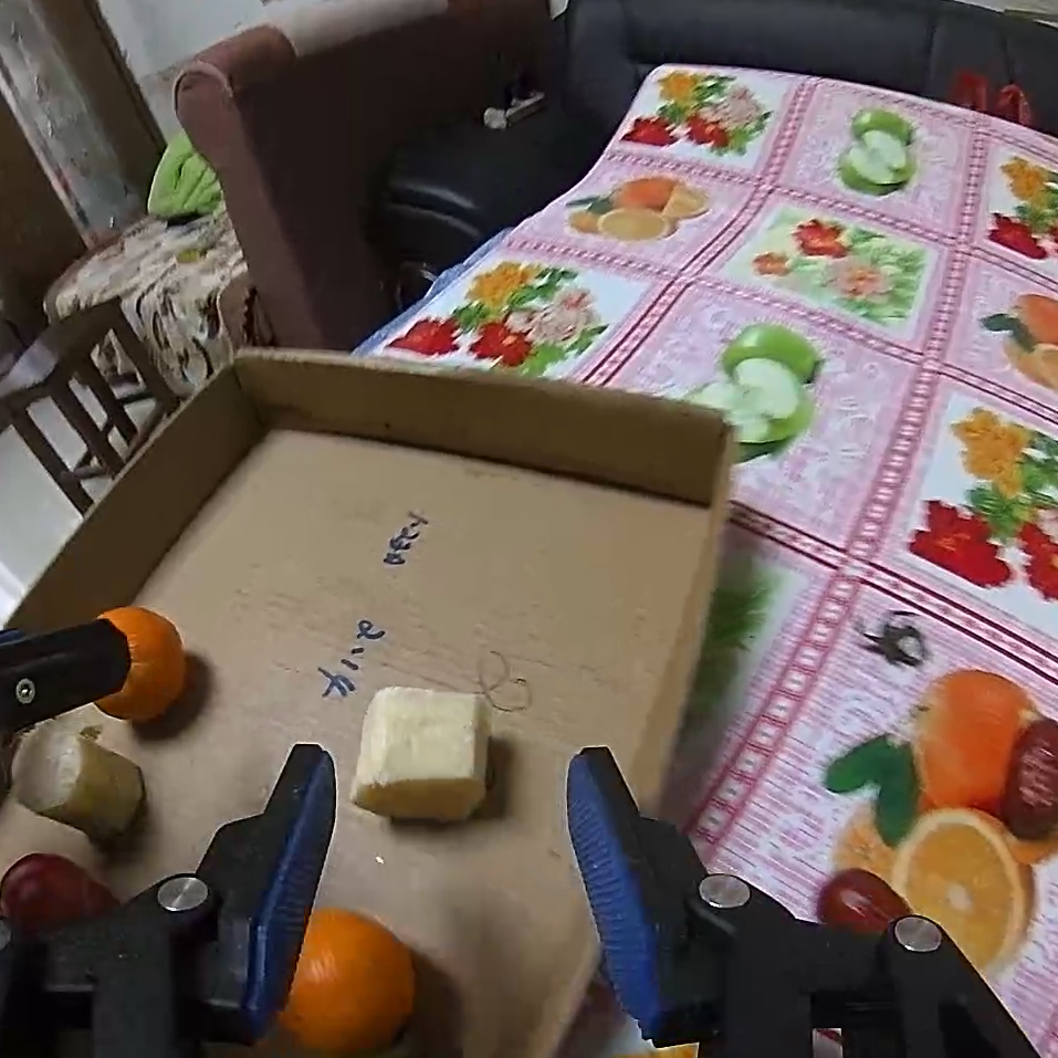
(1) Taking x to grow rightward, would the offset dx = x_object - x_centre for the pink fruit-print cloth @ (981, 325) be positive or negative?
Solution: positive
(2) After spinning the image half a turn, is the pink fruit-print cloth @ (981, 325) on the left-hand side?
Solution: yes
